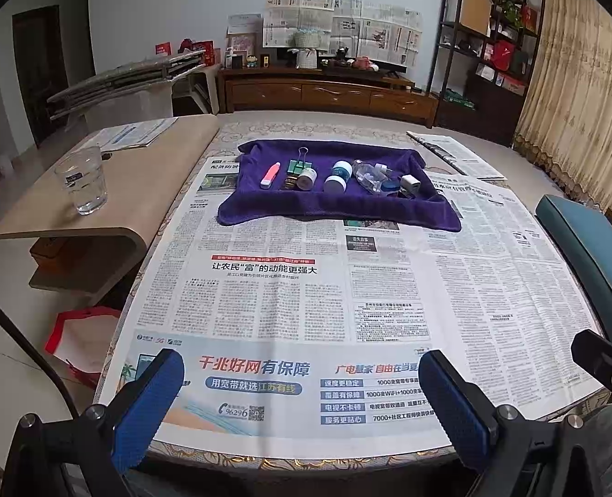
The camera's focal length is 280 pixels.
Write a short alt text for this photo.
Two robot grippers face a newspaper-covered table with small objects gathered on a purple cloth.
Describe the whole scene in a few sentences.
A table in a living room is covered with Chinese newspapers, and a purple cloth on it holds a group of small items. A wooden side table with a clear glass stands to the left, and a long wooden cabinet sits against the back wall. Two dark gripper ends with blue pads show at the bottom of the view.
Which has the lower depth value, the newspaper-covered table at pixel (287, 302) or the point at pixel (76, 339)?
the newspaper-covered table
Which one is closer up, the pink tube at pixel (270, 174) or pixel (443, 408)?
pixel (443, 408)
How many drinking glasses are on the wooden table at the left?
There is one drinking glass on it.
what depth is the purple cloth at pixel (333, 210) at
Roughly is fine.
42 centimeters
